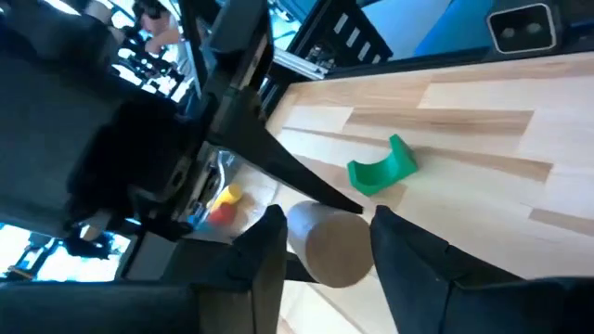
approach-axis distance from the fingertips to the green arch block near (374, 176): 19 centimetres.
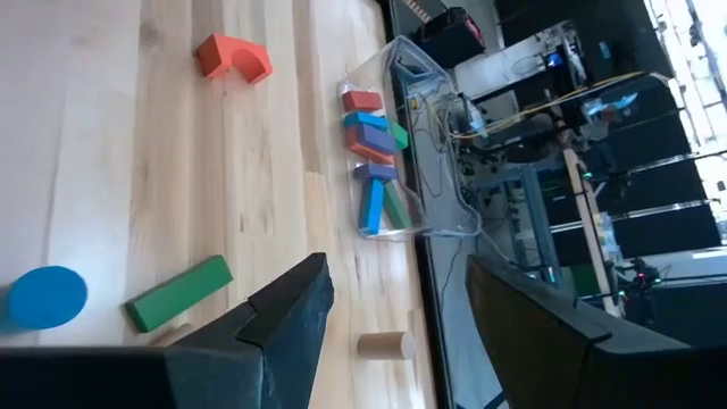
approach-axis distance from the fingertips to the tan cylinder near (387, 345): 23 centimetres.
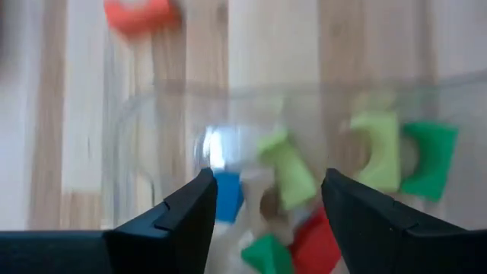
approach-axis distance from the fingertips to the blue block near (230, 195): 6 centimetres.
